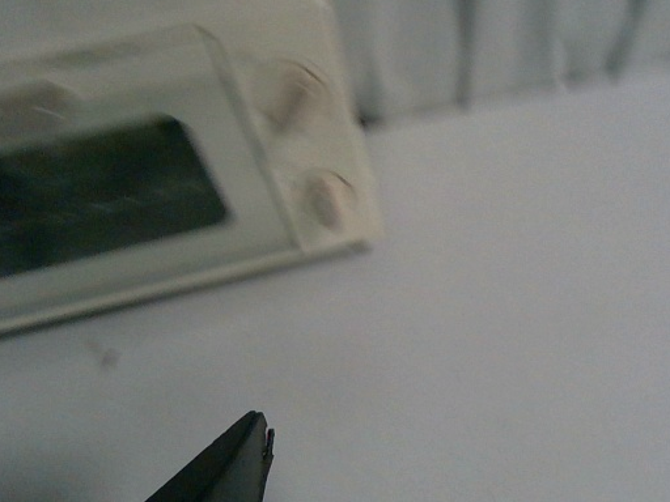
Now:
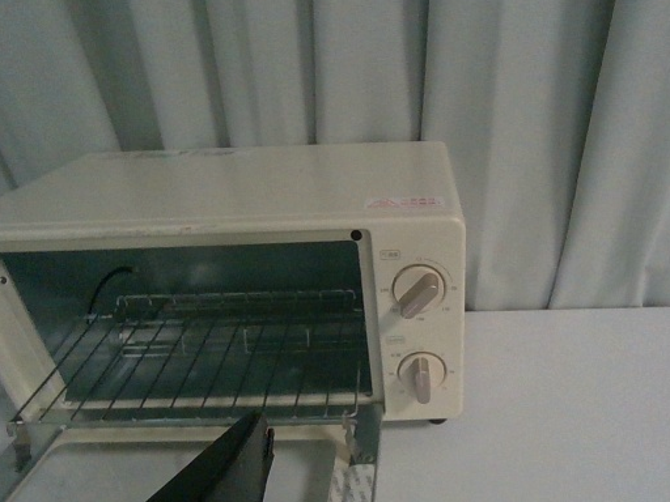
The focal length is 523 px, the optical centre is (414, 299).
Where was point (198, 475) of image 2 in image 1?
on the gripper
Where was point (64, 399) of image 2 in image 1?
out of view
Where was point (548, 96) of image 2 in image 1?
out of view
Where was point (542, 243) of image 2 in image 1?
[442, 26]
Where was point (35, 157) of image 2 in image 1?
out of view
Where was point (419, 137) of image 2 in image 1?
out of view
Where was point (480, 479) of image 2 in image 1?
[409, 292]
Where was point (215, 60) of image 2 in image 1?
out of view
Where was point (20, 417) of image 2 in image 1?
out of view
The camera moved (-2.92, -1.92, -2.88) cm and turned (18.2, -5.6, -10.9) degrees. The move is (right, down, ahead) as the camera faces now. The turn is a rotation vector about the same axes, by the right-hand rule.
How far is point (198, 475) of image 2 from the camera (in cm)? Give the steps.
Match in image 1: it moves with the camera, so can't triangulate
Depth ≈ 7.9 cm
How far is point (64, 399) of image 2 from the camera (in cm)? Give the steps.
Match in image 1: out of view, so can't triangulate
Depth ≈ 43.1 cm
